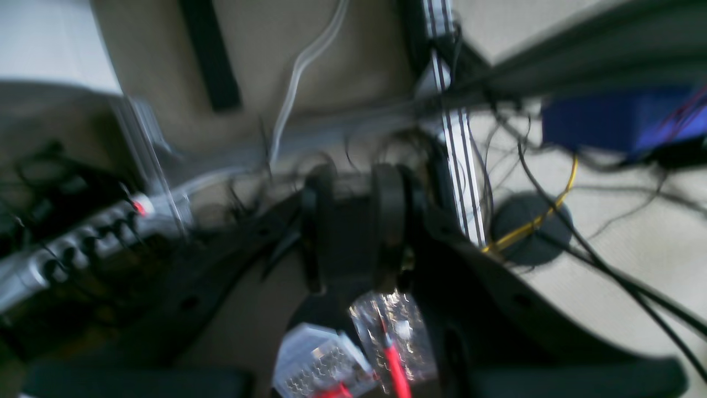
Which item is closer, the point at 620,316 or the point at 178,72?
the point at 178,72

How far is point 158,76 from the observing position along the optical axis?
0.37 m

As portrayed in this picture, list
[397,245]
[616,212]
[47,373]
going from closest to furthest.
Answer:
[47,373] → [397,245] → [616,212]

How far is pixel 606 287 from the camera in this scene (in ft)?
2.96

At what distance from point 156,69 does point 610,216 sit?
1074 millimetres

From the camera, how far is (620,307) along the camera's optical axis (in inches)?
35.79

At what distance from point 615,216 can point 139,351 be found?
42.39 inches

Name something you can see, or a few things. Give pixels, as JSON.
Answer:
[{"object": "power strip", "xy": [82, 243]}]

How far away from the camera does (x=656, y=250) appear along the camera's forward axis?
2.835 feet

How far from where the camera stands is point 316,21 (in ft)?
1.17

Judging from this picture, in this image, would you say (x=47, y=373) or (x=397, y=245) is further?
(x=397, y=245)

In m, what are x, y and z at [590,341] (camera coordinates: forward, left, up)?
(0.052, -0.040, -0.024)

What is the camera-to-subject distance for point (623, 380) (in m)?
0.04

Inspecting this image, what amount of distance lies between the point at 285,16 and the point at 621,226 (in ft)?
3.38

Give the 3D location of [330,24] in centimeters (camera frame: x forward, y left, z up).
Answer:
(35.5, 3.5, 21.1)

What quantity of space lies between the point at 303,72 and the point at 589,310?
3.536 ft

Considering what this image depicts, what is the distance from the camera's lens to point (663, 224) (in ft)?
2.77

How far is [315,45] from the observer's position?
14.24 inches
